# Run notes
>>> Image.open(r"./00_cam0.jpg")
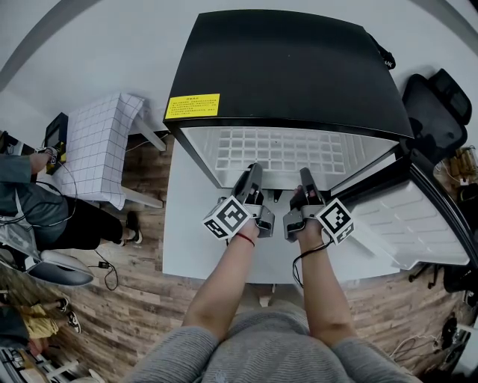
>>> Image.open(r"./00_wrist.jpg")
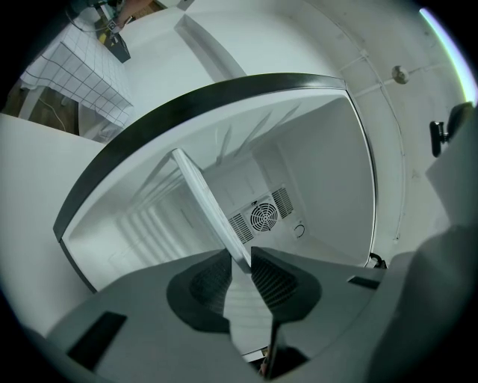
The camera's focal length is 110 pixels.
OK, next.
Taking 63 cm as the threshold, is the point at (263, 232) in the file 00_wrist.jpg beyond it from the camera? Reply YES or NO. NO.
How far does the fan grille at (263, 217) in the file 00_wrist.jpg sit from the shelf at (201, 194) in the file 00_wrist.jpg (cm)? 25.3
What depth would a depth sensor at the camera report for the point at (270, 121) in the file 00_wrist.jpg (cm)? 11.5
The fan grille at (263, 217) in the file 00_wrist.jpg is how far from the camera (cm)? 30.9
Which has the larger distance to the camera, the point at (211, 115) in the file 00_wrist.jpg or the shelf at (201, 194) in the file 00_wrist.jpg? shelf at (201, 194) in the file 00_wrist.jpg
